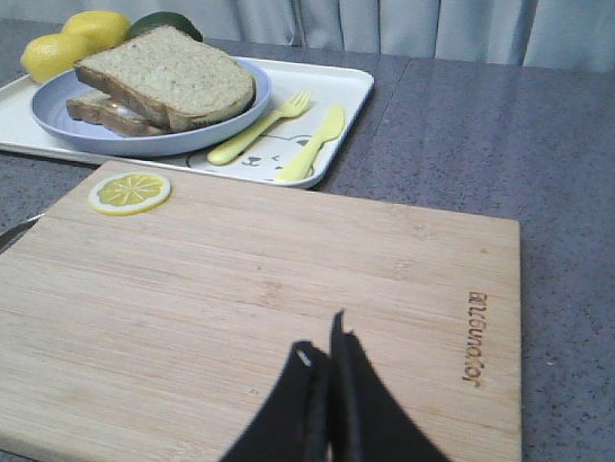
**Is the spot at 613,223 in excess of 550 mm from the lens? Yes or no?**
No.

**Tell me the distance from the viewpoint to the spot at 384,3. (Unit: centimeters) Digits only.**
69.4

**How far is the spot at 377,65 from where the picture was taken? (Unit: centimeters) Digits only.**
68.4

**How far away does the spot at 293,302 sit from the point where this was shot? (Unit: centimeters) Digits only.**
32.3

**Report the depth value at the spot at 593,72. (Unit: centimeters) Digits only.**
65.9

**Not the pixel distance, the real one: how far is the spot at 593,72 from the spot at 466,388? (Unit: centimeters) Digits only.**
53.7

